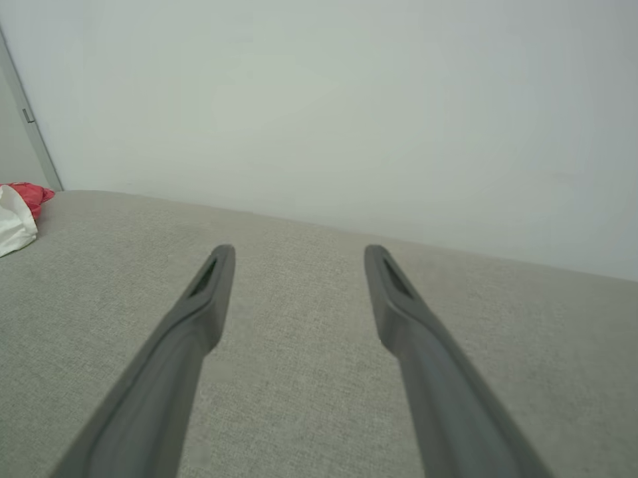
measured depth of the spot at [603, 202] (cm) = 53
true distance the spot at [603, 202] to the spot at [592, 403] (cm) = 41
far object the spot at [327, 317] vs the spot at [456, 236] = spot at [456, 236]
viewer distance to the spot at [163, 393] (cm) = 6
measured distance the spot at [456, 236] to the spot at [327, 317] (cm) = 40
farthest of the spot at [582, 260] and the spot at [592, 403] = spot at [582, 260]
